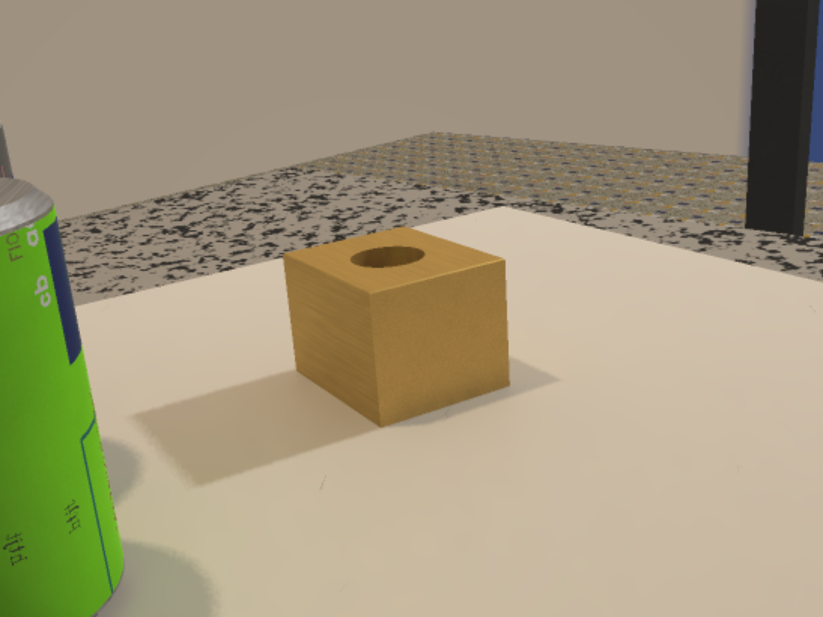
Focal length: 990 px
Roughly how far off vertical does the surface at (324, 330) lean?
0°
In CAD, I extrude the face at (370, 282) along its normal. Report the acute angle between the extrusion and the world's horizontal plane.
90°
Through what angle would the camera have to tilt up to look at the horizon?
19°
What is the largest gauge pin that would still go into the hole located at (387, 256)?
0.028 m
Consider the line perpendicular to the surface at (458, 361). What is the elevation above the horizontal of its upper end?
0°
